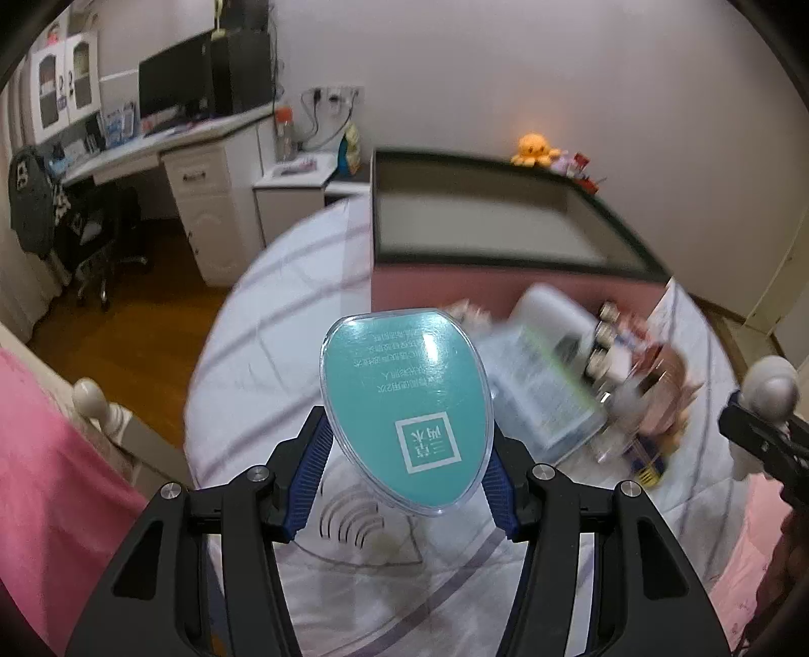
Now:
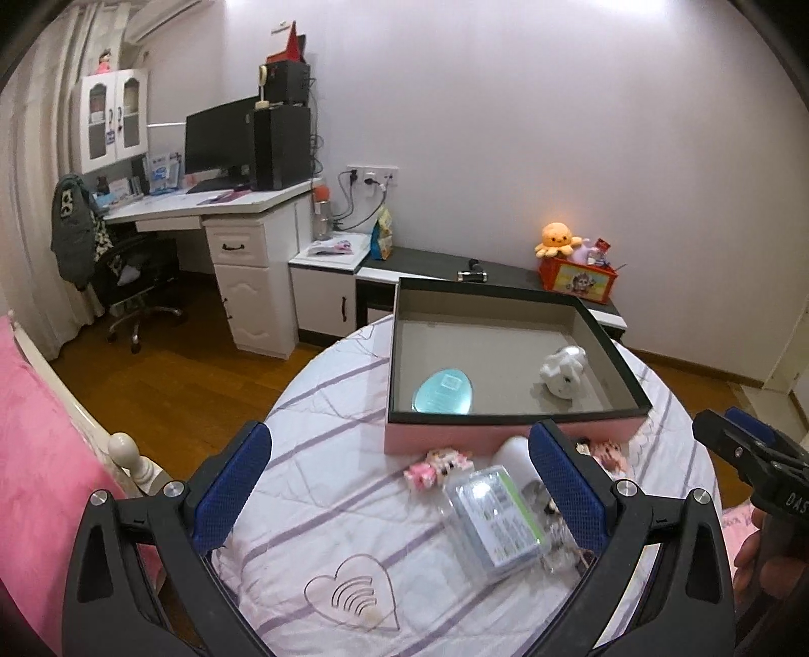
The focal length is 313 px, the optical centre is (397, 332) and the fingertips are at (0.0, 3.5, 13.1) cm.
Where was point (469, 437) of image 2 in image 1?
[478, 289]
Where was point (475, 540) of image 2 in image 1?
[514, 409]
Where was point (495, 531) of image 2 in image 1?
[536, 398]
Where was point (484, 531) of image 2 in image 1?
[523, 398]
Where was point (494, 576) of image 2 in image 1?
[544, 464]
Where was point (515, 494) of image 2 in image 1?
[549, 353]
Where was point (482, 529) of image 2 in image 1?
[520, 395]
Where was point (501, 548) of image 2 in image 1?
[549, 419]
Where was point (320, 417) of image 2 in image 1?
[289, 289]
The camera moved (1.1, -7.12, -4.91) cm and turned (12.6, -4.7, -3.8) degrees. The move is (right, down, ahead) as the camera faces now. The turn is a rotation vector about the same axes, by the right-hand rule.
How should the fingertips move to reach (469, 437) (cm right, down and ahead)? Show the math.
In image 1: (478, 289)
Lens distortion: too large to triangulate
Depth by eye ≈ 25.3 cm
Right of the camera ≈ 6.2 cm
Down from the camera ≈ 9.1 cm
Offset = (right, down, depth) - fingertips = (6.2, 9.1, 25.3) - (0.0, 3.5, 13.1) = (6.2, 5.6, 12.2) cm
Between the fingers? no
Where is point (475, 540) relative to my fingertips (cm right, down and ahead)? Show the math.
In image 1: (514, 409)
Lens distortion: too large to triangulate
Depth by eye ≈ 18.0 cm
Right of the camera ≈ 5.6 cm
Down from the camera ≈ 14.7 cm
Offset = (right, down, depth) - fingertips = (5.6, 14.7, 18.0) - (0.0, 3.5, 13.1) = (5.6, 11.2, 4.9) cm
Between the fingers? no
